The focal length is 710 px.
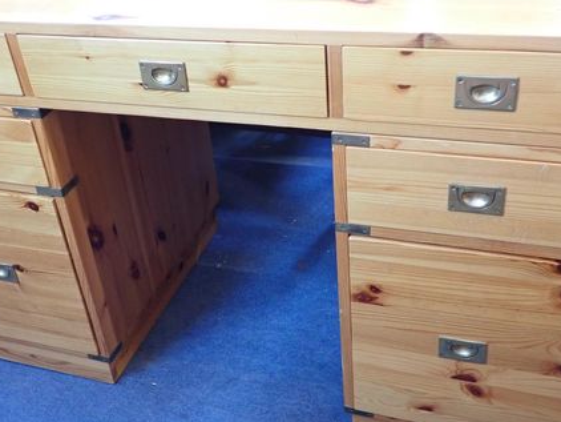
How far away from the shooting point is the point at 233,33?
90 centimetres

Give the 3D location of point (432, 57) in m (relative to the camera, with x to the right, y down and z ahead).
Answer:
(0.18, -0.18, 0.83)

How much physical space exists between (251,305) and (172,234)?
0.24 meters

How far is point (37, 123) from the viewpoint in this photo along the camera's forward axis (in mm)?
1097

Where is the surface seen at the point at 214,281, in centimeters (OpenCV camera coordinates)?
(-15, 16, 165)

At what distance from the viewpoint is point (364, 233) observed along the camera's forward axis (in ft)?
3.32

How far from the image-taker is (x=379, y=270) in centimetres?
104

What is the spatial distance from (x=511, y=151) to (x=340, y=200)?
23cm

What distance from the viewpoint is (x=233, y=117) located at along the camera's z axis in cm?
98

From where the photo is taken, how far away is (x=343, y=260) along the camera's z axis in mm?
1047

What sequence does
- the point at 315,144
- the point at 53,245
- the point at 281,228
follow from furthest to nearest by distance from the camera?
the point at 315,144, the point at 281,228, the point at 53,245

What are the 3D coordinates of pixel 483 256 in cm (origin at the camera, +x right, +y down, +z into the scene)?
(27, 6, 97)

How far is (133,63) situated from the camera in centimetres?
98

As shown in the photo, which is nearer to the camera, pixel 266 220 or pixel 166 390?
pixel 166 390

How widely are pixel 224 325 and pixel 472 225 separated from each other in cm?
72

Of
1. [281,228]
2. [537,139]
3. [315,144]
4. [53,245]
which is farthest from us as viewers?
[315,144]

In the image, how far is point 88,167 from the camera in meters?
1.23

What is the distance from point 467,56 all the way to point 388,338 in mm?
474

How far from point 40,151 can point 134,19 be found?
299mm

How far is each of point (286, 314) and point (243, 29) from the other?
0.78 m

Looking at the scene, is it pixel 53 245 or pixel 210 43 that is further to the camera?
pixel 53 245

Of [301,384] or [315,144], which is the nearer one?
[301,384]

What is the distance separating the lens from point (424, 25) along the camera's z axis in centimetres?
84
